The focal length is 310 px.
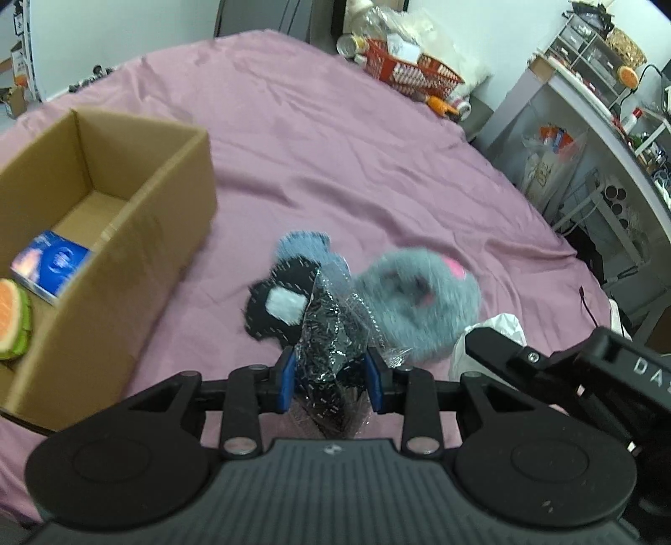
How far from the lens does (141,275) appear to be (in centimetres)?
15.0

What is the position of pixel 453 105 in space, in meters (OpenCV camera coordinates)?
(0.269, -0.386, 0.575)

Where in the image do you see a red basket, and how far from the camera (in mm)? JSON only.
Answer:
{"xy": [411, 71], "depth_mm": 486}

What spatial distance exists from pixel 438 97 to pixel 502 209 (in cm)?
33.7

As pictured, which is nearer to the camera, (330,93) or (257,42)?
(330,93)

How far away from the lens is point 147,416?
0.063 meters

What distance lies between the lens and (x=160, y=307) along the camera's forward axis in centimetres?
18.6

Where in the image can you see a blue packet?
(50, 268)

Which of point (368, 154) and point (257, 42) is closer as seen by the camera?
point (368, 154)

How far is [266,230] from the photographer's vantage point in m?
0.258

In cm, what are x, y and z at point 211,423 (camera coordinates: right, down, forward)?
(-7.5, 9.0, 17.2)

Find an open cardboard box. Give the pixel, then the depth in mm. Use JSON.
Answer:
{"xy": [139, 218], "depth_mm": 133}

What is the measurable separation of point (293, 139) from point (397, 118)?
0.647 ft

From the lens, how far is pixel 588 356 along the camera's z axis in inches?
2.81

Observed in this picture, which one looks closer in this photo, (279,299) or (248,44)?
(279,299)

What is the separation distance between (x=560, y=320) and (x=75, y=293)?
1.600 feet

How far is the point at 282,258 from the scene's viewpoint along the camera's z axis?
22.9 cm

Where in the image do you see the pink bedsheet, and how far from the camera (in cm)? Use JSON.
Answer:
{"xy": [336, 138], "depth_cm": 35.5}

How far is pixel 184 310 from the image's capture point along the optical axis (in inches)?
8.06

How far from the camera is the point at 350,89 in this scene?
0.434 metres

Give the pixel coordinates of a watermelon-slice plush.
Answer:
(15, 319)

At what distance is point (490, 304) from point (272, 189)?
24.6cm
